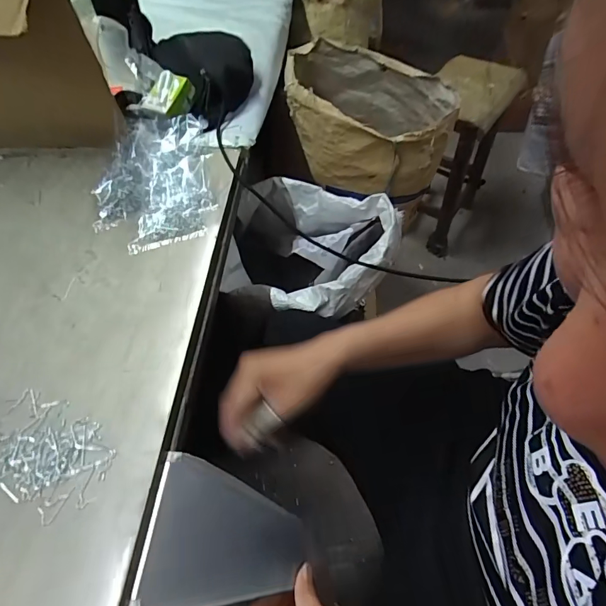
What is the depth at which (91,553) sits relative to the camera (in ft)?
1.03

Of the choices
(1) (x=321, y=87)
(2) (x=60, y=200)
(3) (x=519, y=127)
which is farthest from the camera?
(3) (x=519, y=127)

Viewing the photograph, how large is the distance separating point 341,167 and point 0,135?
59.5cm

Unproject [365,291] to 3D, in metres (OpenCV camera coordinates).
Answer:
(0.096, -0.017, 0.633)

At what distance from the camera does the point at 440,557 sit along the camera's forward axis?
0.42 meters

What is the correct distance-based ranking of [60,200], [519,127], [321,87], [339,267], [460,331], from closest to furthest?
[460,331] < [60,200] < [339,267] < [321,87] < [519,127]

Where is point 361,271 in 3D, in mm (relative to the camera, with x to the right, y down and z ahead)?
(86, -47, 614)

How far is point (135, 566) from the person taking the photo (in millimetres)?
313

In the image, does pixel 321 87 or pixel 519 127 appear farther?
pixel 519 127

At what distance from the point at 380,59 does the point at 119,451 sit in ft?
3.29

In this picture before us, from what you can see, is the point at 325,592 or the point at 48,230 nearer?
the point at 325,592

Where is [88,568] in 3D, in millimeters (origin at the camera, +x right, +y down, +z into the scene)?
(-160, 198, 310)

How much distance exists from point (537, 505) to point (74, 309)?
46.1 centimetres

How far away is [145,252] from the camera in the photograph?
0.50 meters

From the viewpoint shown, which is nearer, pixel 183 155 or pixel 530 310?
pixel 530 310

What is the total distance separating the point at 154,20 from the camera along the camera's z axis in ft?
3.34

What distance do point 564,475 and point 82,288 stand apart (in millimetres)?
482

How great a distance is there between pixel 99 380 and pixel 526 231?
1.62m

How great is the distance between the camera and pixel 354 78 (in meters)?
1.05

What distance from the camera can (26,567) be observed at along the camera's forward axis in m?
0.31

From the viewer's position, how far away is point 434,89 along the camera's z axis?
0.93 metres

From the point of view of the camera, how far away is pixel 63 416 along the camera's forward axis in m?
0.38

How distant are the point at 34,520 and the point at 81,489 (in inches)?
1.47
